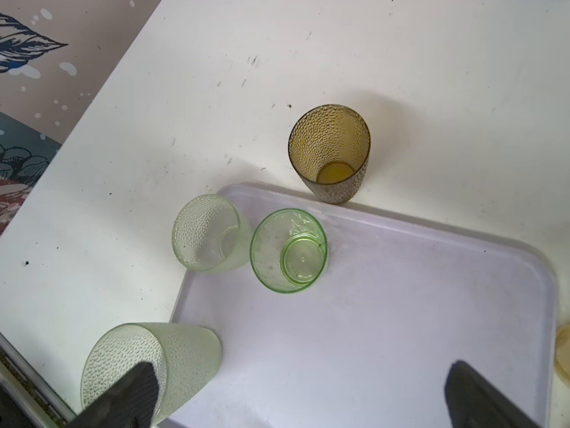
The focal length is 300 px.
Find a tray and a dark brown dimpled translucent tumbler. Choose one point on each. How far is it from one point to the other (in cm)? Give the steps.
Tray: at (322, 397), depth ≈ 30.2 cm
Dark brown dimpled translucent tumbler: at (330, 133), depth ≈ 32.0 cm
Gap in the image plane ≈ 25.6 cm
Depth gap = 32.0 - 30.2 = 1.8 cm
Distance = √(gap in the image plane² + depth gap²) = √(25.6² + 1.8²) = 25.7 cm
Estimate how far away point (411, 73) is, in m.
0.384
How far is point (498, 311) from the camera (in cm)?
29.1
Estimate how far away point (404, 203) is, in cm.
34.1
